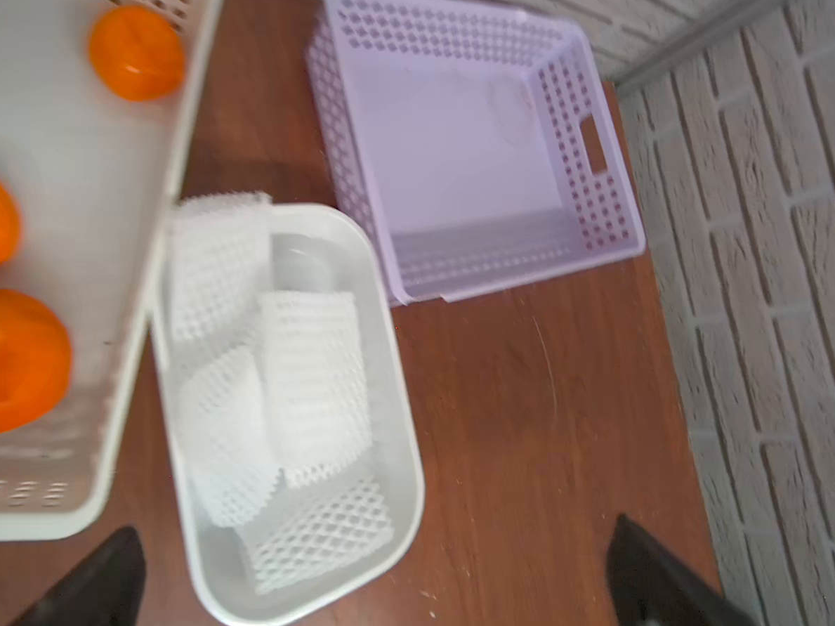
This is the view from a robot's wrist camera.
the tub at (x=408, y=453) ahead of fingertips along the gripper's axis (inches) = 8
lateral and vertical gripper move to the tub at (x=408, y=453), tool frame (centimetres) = right 2 and down 18
